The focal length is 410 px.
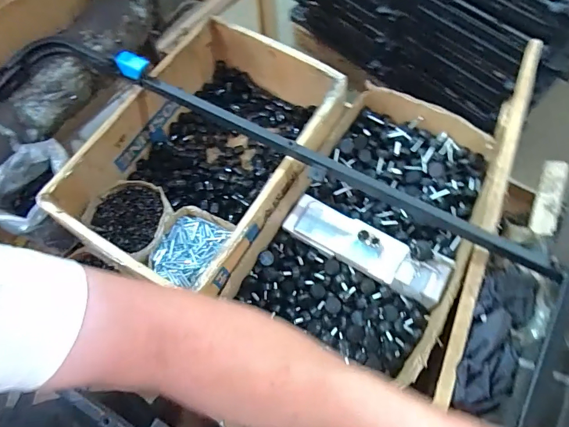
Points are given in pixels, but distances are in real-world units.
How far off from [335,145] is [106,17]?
1.866 feet

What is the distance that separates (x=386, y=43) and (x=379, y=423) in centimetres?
146.3

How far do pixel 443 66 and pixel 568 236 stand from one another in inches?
36.83

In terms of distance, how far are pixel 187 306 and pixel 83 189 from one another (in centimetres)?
55.8

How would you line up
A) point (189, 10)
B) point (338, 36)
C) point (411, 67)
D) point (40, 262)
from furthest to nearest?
point (338, 36)
point (411, 67)
point (189, 10)
point (40, 262)

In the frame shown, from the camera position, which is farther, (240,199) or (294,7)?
(294,7)

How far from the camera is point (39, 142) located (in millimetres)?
784

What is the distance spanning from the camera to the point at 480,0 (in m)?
1.184

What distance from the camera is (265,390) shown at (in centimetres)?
32.8

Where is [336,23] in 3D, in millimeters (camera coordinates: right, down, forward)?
(225, -817, 1770)

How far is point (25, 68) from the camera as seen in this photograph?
0.799 m

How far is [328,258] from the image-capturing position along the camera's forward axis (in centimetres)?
77.6

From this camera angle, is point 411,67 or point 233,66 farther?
point 411,67

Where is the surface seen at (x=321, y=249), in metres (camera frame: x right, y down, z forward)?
(0.071, 0.069, 0.780)

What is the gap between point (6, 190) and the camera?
0.792 meters

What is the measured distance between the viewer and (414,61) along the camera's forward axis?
1.480m

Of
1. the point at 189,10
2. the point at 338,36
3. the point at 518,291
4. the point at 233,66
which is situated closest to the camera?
the point at 518,291

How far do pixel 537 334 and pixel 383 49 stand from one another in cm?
122.0

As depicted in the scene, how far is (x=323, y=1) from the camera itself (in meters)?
1.694

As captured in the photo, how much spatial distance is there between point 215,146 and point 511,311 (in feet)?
2.195

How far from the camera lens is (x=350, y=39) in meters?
1.669

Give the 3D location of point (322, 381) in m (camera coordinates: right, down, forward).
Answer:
(0.030, 0.131, 0.322)

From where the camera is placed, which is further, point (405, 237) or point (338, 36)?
point (338, 36)
